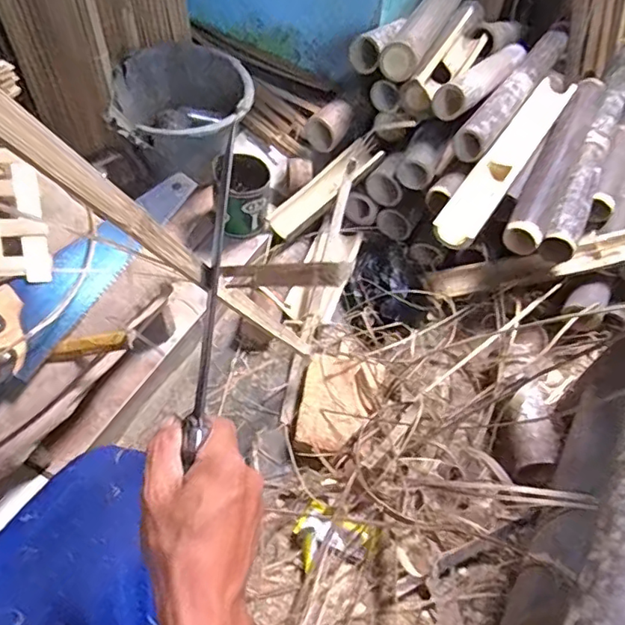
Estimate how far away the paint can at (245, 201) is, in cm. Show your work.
Edge pixels: (238, 153), (253, 236)
Physical size ~ 15.0 cm
Size in pixels = sqrt((253 - 238)**2 + (236 - 153)**2) = 84 px
Focal length ~ 550 px
Distance from the camera = focal length * physical size / size in pixels = 550 * 15.0 / 84 = 98.2 cm
